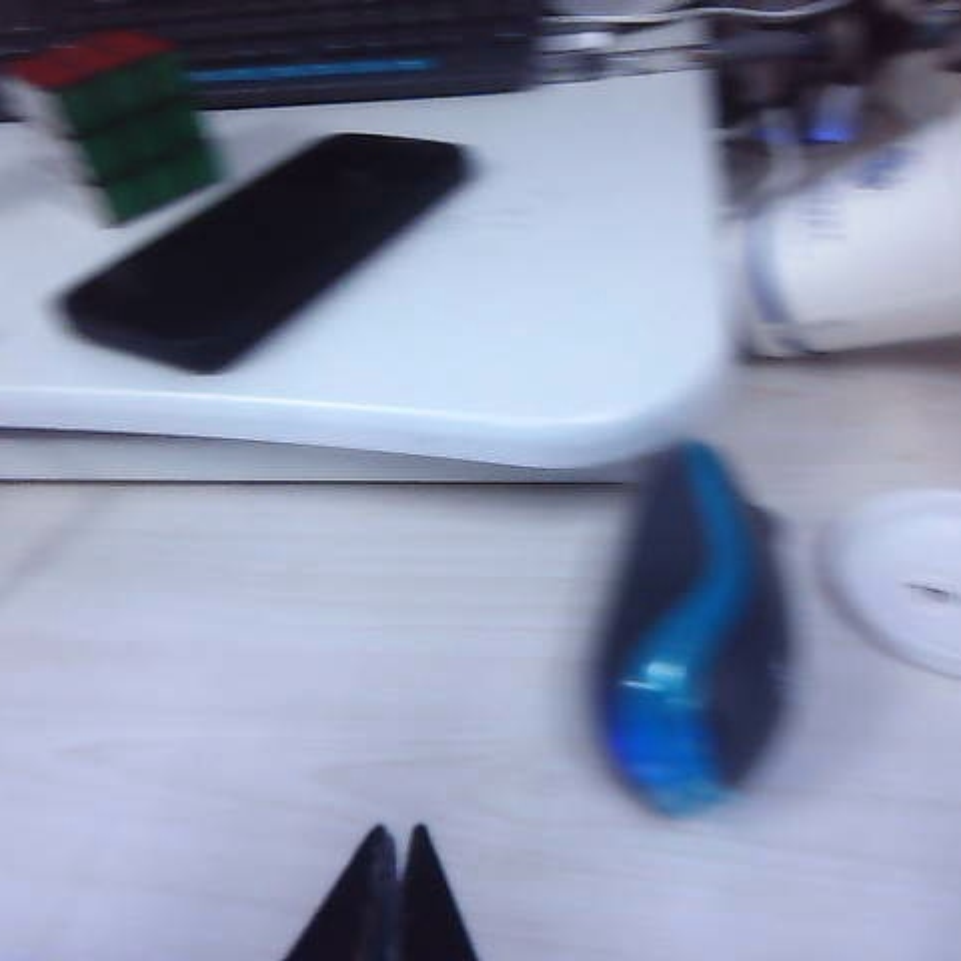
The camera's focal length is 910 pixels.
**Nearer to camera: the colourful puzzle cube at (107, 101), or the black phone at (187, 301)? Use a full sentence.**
Between the colourful puzzle cube at (107, 101) and the black phone at (187, 301), the one that comes first in depth is the black phone.

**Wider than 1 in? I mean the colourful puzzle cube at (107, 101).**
yes

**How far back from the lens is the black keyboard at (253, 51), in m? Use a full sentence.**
In this image, the depth of the black keyboard at (253, 51) is roughly 0.479 m.

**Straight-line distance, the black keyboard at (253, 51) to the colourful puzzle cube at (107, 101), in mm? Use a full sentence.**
The distance separating the black keyboard at (253, 51) and the colourful puzzle cube at (107, 101) is roughly 141 mm.

